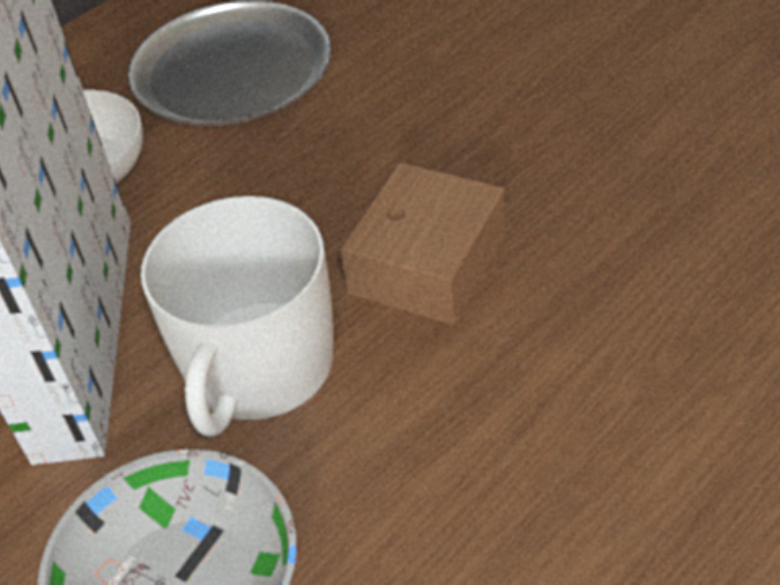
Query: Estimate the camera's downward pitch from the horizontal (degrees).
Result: approx. 47 degrees
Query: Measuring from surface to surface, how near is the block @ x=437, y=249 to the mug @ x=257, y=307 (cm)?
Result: approx. 2 centimeters
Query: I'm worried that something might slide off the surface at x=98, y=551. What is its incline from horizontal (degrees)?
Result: approx. 42 degrees
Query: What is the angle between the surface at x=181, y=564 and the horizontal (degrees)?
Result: approx. 0 degrees
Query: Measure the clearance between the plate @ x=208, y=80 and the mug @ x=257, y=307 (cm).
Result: approx. 16 centimeters
